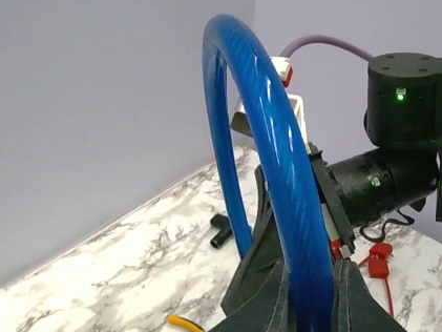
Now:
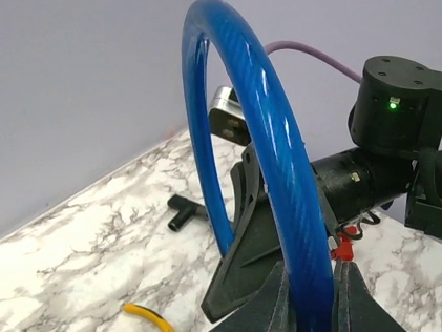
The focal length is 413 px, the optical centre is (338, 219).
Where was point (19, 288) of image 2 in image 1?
[75, 299]
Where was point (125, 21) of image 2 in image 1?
[175, 54]
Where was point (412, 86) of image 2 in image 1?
moved
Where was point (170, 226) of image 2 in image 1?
[212, 243]
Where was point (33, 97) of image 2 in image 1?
[93, 124]
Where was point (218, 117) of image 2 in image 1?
hidden
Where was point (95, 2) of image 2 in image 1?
[149, 39]
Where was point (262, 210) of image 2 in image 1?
hidden
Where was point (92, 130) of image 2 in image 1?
[144, 154]
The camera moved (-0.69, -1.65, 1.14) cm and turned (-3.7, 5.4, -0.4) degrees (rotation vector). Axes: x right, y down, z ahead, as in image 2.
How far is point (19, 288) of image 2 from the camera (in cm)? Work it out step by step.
In image 1: (75, 299)
Lens distortion: too large to triangulate
Depth by eye ≈ 55.0 cm
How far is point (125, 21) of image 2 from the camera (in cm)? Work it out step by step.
In image 1: (175, 54)
Lens distortion: small
Corrected for the turn = (175, 54) rotated by (3.7, -5.4, 0.4) degrees = (124, 13)
Shift in y = 13 − 21 = -8 px, too small to triangulate
Depth by eye ≈ 62.4 cm
